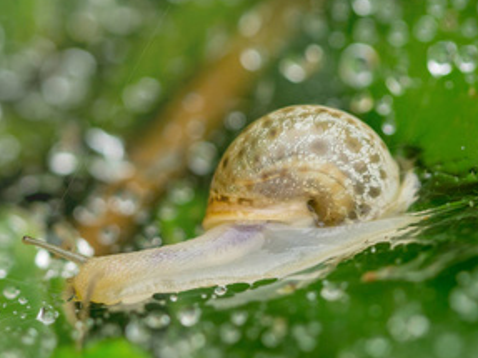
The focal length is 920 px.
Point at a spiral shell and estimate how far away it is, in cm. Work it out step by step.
Position in the image: (307, 172)
Opposite edges: (214, 177), (413, 177)
Size in pixels = 413 − 214 = 199 px
Physical size ≈ 1.2 cm
Depth = focal length × physical size / size in pixels = 920 × 1.2 / 199 = 5.5 cm
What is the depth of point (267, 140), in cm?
5.6
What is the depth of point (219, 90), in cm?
7.1
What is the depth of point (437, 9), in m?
0.060
